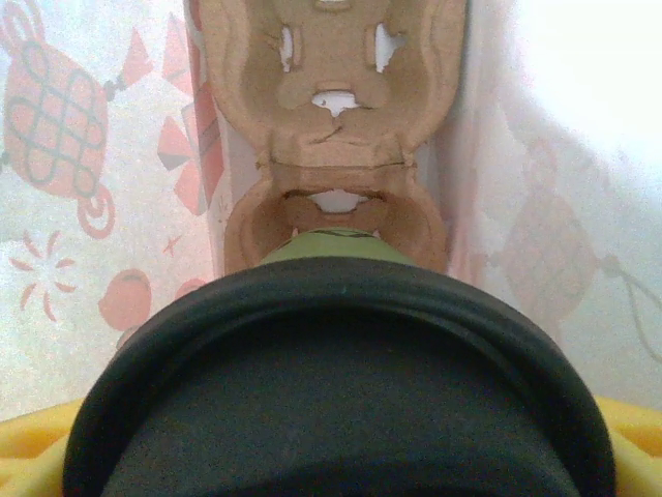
Prompt: Which is nearer to the camera, would you say: the brown cardboard carrier @ (331, 93) or the point at (638, 449)?
Response: point at (638, 449)

Prompt: The point at (149, 439) — depth in cm? No need to be exact.
Response: 6

Prompt: Estimate the camera's range to the point at (598, 439). Use cm. No need to be exact.
Response: 6

Prompt: Measure how far the brown cardboard carrier @ (331, 93) and the point at (638, 449) are from each other. Use cm. No need to be exact.
Response: 20

Prompt: The point at (136, 425) closer than the point at (301, 52)? Reply YES or NO.
Response: YES.

Prompt: Let me know whether the point at (200, 472) is farther from the camera than 9 cm. Reply YES or NO.
Response: NO.

Prompt: What distance separates the point at (290, 432) from the camera in cm? No need to be exact.
Response: 5

Prompt: Can you measure the point at (149, 439) to the point at (290, 432) in cm? No need to be exact.
Response: 2

